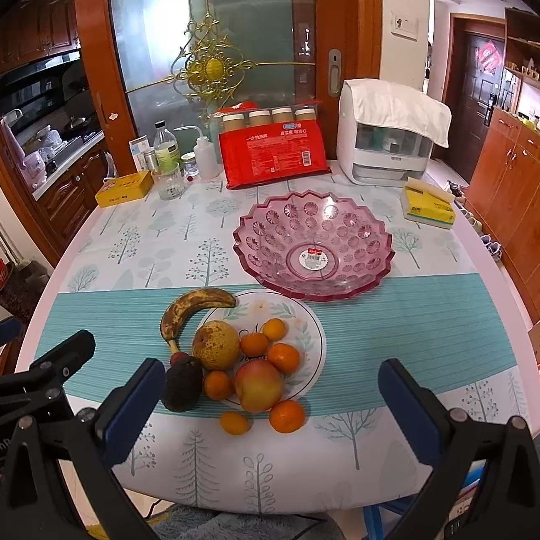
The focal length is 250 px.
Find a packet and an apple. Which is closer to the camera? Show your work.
Packet: pixel (273, 156), depth ≈ 59.5 cm
Apple: pixel (258, 385), depth ≈ 27.9 cm
Comparison: 27.9 < 59.5
Answer: apple
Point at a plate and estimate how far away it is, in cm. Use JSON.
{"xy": [312, 332], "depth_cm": 38.4}
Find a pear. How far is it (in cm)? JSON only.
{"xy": [216, 346], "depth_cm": 31.7}
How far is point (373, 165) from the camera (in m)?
0.57
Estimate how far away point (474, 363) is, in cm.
32.0
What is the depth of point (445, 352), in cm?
34.1
